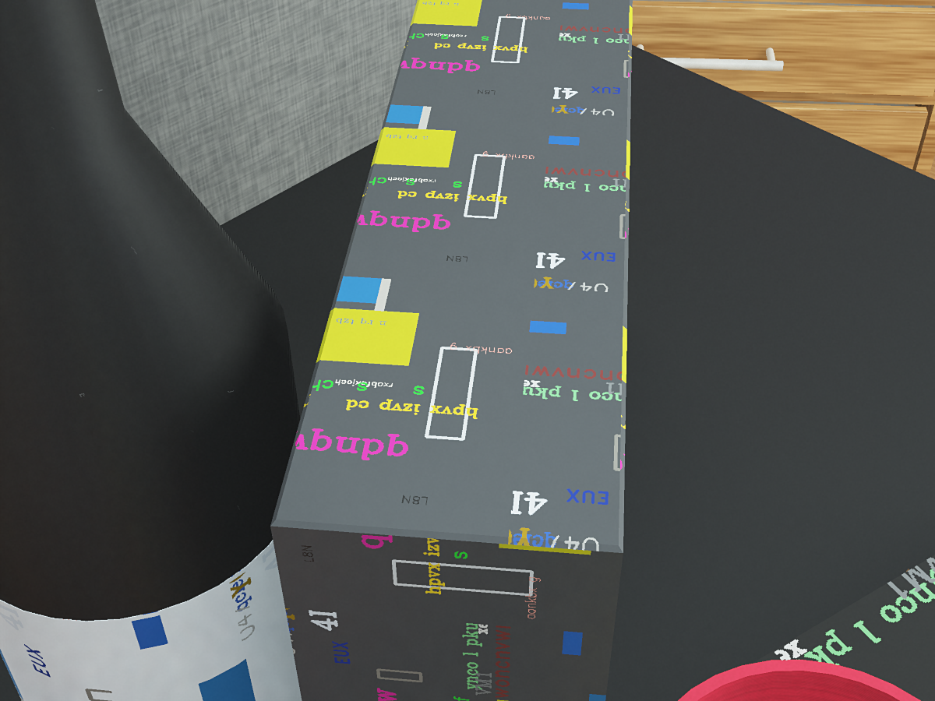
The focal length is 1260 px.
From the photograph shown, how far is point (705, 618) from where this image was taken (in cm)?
42.3

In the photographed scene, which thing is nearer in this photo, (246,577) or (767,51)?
(246,577)

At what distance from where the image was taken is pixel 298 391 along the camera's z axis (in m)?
0.504

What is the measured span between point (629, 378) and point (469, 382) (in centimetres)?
29.4

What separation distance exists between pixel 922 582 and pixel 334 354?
0.246 m

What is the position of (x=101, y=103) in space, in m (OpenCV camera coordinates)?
(-0.059, -0.040, 0.204)

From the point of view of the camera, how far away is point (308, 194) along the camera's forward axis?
0.602 metres

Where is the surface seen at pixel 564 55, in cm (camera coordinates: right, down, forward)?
(2.3, -7.1, 30.4)

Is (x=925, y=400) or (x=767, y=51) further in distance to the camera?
(x=767, y=51)

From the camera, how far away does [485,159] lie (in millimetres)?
272

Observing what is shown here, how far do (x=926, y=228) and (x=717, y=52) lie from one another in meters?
0.806

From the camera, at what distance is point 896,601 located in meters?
0.389

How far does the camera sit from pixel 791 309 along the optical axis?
53.8 cm

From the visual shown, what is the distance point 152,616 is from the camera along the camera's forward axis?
0.808ft

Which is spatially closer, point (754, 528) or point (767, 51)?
point (754, 528)

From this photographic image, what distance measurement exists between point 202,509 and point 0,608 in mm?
51

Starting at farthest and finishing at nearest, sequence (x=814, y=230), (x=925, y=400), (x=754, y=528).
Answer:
1. (x=814, y=230)
2. (x=925, y=400)
3. (x=754, y=528)

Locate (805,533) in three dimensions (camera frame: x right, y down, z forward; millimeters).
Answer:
(120, 65, 449)

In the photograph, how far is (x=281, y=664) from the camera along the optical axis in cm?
28.3

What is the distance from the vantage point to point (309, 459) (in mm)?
208

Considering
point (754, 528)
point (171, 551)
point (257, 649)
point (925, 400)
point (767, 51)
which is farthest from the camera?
point (767, 51)

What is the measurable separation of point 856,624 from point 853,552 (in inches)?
2.50

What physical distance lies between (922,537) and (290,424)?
281mm
